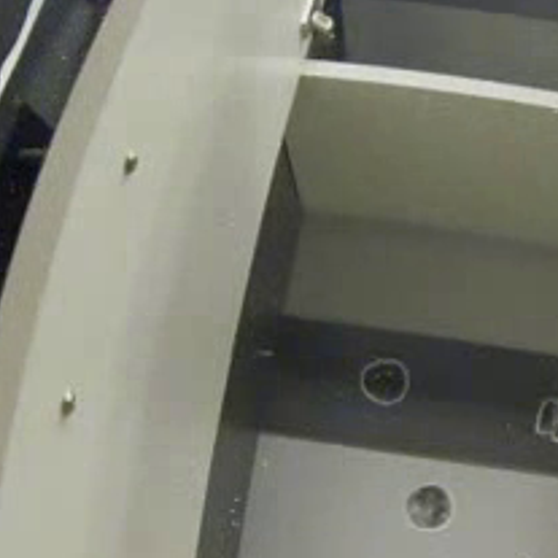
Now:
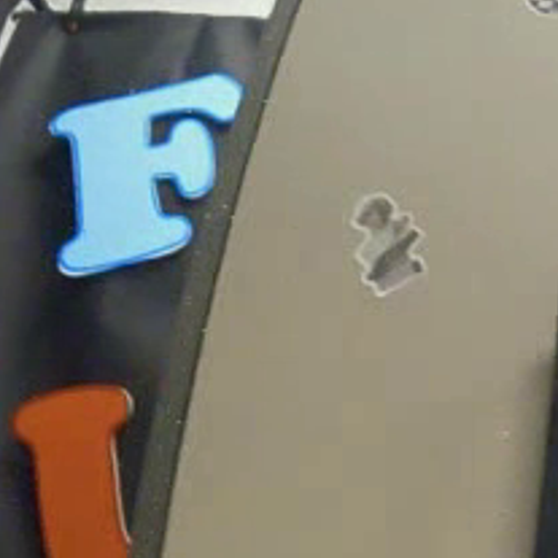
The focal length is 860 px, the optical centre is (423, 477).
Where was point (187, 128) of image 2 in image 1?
hidden
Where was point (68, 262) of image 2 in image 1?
hidden
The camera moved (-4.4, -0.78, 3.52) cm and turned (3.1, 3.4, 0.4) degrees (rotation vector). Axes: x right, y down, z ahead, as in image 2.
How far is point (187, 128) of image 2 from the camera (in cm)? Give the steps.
Match in image 1: hidden, so can't triangulate
Depth ≈ 98.1 cm
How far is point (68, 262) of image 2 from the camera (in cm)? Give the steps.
Match in image 1: hidden, so can't triangulate
Depth ≈ 94.0 cm
